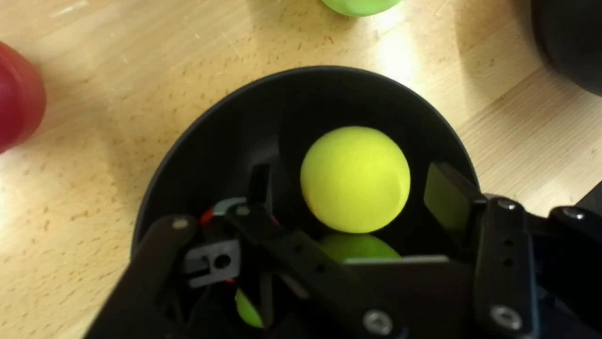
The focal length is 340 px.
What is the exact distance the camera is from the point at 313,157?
183 mm

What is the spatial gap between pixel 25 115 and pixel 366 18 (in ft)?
0.622

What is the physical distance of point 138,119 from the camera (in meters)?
0.186

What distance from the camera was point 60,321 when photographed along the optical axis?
18.4 cm

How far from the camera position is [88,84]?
178mm

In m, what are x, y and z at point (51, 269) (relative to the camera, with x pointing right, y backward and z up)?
(-0.131, -0.180, -0.051)

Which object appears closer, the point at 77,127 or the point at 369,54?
the point at 77,127

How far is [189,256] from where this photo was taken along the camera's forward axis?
0.329 feet

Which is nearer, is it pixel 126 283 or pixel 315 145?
pixel 126 283

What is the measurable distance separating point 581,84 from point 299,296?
279 millimetres

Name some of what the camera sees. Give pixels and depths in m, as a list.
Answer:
- yellow ball [355,179]: 0.172 m

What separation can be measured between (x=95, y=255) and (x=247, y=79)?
12.8 cm

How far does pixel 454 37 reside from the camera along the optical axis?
0.799ft

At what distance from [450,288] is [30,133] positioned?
0.175m

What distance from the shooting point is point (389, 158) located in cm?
17.5

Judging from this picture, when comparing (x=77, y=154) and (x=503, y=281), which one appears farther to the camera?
(x=77, y=154)

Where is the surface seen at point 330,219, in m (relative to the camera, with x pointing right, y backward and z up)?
(0.015, -0.183, -0.026)

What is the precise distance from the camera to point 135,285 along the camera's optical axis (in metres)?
0.083
